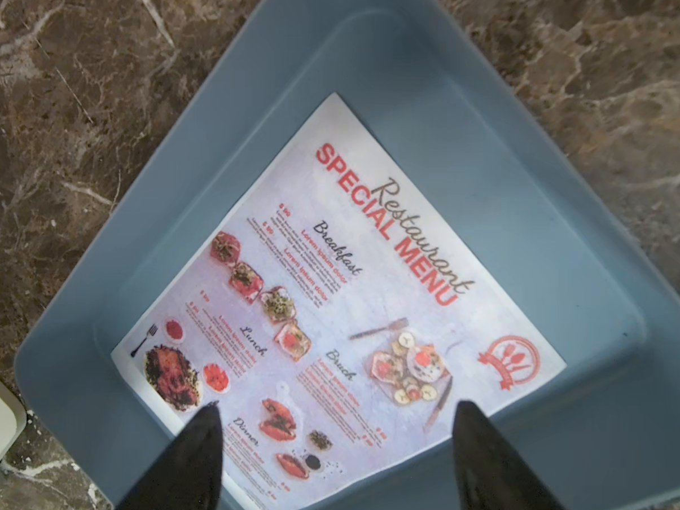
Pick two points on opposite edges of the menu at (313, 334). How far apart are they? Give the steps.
True span ≈ 13.9 cm
Edge pixels: (220, 225), (416, 454)
Span in the image = √((416 - 220)² + (454 - 225)²) = 301 px
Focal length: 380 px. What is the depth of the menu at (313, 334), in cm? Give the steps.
Distance from the camera = focal length · true span / span in the image = 380 · 13.9 / 301 = 17.5 cm
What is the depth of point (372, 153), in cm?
15.3
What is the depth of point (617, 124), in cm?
12.8
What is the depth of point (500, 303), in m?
0.152
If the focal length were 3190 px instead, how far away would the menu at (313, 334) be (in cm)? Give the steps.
Distance from the camera = focal length · true span / span in the image = 3190 · 13.9 / 301 = 147.3 cm
